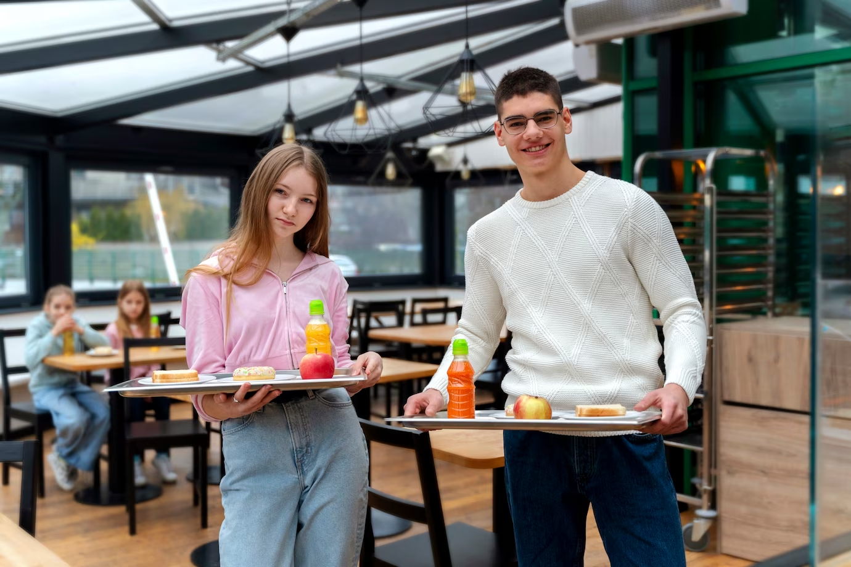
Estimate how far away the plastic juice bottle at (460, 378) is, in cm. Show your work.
Edge pixels: (460, 338), (460, 418)
Actual size: about 16.2 cm
Size in the image = 418 - 338 = 80 px
Focal length: about 830 px
Depth = focal length * actual size / size in the image = 830 * 16.2 / 80 = 168.1 cm
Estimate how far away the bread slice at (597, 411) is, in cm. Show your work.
Edge pixels: (575, 411), (626, 410)
Actual size: about 9.3 cm
Size in the image = sqrt((626 - 575)^2 + (411 - 410)^2) = 51 px
Depth = focal length * actual size / size in the image = 830 * 9.3 / 51 = 151.4 cm
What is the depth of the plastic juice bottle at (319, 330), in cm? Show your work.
Edge pixels: (316, 299), (318, 352)
Actual size: about 11.5 cm
Size in the image = sqrt((318 - 316)^2 + (352 - 299)^2) = 53 px
Depth = focal length * actual size / size in the image = 830 * 11.5 / 53 = 180.1 cm
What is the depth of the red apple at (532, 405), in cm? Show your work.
Edge pixels: (513, 409), (551, 409)
Actual size: about 7.2 cm
Size in the image = 551 - 513 = 38 px
Depth = focal length * actual size / size in the image = 830 * 7.2 / 38 = 157.3 cm
